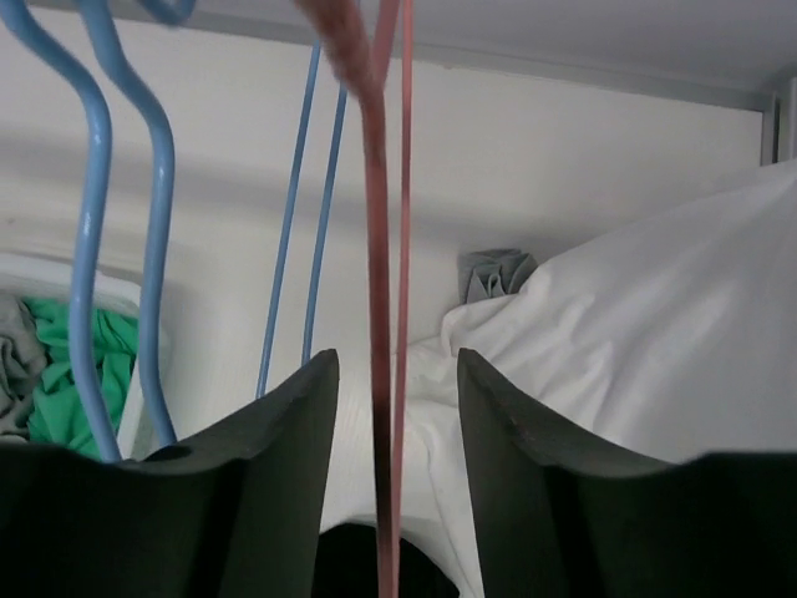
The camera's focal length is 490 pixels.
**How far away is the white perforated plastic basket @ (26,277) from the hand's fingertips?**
about 16.1 inches

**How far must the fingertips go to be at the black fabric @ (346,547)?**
about 14.3 inches

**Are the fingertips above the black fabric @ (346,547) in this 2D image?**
yes

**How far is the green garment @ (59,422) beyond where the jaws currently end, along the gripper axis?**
about 3.3 inches

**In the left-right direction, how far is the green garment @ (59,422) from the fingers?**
10.3 inches left

